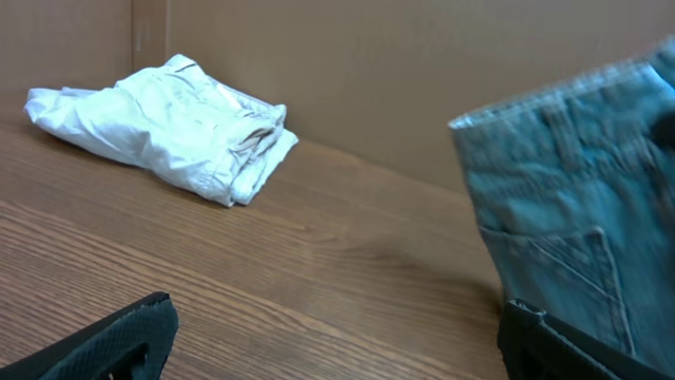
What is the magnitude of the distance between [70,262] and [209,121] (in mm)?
244

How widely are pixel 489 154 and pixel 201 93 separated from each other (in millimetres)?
465

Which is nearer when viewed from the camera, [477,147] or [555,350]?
[555,350]

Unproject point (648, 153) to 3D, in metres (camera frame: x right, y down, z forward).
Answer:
(0.202, -0.024, 0.222)

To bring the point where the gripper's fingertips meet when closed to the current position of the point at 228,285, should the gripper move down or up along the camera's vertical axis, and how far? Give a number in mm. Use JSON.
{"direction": "down", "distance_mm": 51}

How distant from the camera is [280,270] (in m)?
0.338

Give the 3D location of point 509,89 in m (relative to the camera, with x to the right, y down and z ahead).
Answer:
(0.267, -0.159, 0.532)

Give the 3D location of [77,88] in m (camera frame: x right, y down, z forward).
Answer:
(-0.456, -0.179, 0.590)

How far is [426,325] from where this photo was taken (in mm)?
330

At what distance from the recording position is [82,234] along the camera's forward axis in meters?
0.309

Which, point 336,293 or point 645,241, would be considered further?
point 336,293

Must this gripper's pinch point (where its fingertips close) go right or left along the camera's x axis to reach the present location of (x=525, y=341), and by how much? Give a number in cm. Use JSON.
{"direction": "right", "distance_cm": 4.7}

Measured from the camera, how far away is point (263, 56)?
606 mm

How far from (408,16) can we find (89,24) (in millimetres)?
535

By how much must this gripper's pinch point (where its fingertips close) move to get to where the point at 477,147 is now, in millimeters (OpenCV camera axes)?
(108, -68, 170)

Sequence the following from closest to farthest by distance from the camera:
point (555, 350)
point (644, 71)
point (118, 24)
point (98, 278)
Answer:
1. point (555, 350)
2. point (644, 71)
3. point (98, 278)
4. point (118, 24)

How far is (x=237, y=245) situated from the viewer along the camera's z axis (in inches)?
13.90

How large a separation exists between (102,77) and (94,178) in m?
0.365

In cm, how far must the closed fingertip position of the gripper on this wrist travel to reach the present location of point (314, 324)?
21.8

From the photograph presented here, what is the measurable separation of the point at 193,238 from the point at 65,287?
108 millimetres

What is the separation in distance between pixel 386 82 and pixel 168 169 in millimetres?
365

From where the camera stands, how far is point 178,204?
38.3cm

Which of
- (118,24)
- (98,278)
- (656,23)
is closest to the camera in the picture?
(98,278)

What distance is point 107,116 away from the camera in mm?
394

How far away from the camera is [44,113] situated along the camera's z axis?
1.308ft

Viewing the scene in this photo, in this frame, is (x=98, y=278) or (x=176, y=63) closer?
(x=98, y=278)

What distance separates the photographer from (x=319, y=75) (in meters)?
0.595
